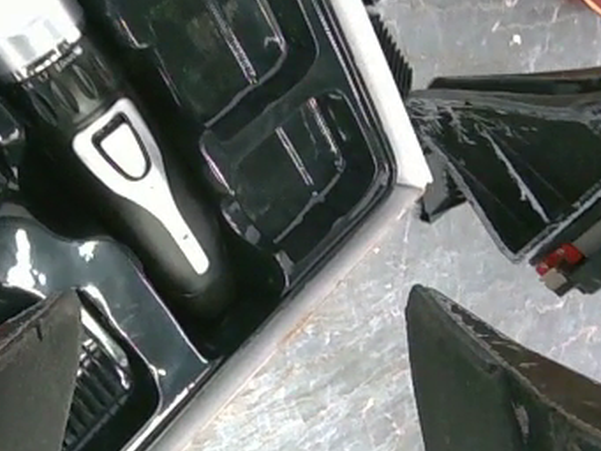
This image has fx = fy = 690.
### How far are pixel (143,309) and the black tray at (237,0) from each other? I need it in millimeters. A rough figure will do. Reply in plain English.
~110mm

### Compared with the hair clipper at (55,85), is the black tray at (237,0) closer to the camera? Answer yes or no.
No.

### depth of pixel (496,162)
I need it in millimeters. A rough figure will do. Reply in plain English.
266mm.

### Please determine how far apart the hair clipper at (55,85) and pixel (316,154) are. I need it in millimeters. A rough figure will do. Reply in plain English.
Straight line: 108mm.

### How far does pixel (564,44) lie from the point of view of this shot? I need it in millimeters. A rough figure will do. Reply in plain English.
Roughly 454mm from the viewpoint.

